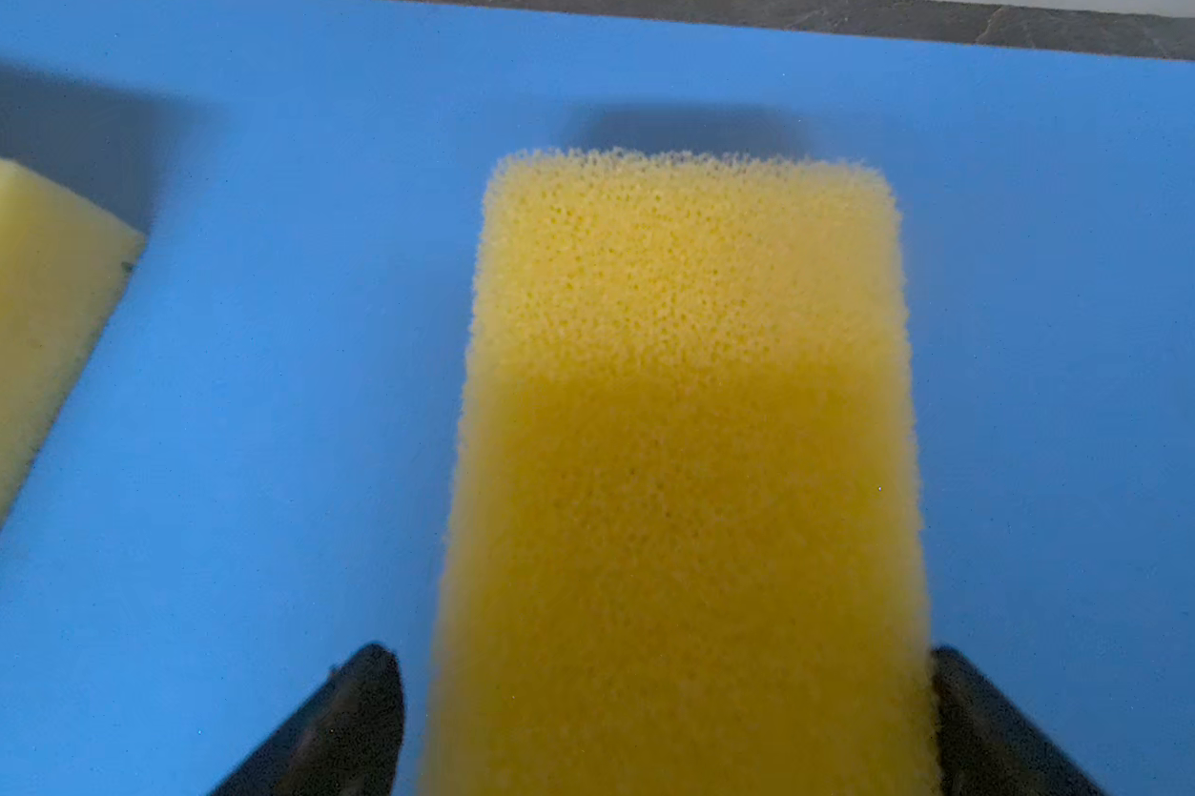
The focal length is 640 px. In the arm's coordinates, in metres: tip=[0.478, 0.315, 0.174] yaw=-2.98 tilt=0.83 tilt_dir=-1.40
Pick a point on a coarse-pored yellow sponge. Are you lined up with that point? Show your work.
Coarse-pored yellow sponge: pixel (687, 478)
Where the gripper would land if it went straight down: (653, 674)
Offset right in the picture ≈ 0.005 m
Offset up in the picture ≈ 0.025 m
Picture right, in the arm's axes = (cos(yaw), sin(yaw)) = (cos(-2.98), sin(-2.98)) = (-0.987, -0.161)
Picture up, in the arm's axes = (-sin(yaw), cos(yaw)) = (0.161, -0.987)
Move = offset right * picture right + offset up * picture up = 0.005 * (-0.987, -0.161) + 0.025 * (0.161, -0.987) = (-0.001, -0.025) m
Goal = tip + move = (0.478, 0.315) + (-0.001, -0.025) = (0.477, 0.290) m
Length of the move = sqrt((-0.001)^2 + (-0.025)^2) = 0.025 m
Lined up (within 0.02 m)? 0.025 >= 0.02, so no
